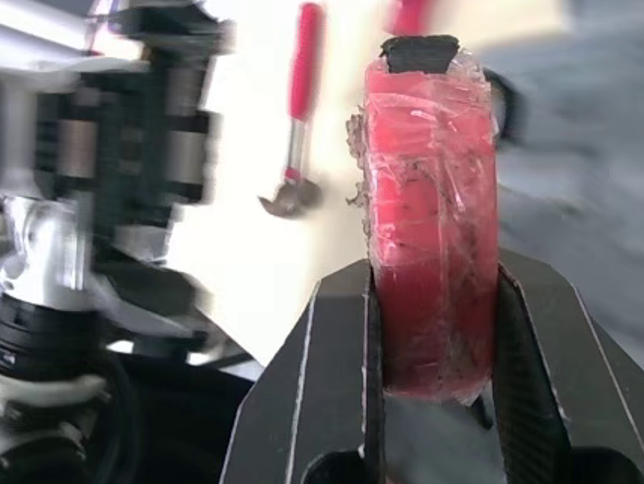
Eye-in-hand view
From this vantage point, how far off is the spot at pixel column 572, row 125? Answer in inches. Approximately 8.2 in.
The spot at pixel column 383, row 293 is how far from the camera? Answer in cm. It's roughly 8.0 cm from the lens.
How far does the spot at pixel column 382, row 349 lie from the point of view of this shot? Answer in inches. Somewhere near 3.2 in.
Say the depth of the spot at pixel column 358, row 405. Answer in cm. It's roughly 6.1 cm from the lens.
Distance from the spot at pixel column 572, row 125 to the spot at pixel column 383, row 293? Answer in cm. I get 16.0 cm.
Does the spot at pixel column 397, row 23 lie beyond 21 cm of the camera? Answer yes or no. yes
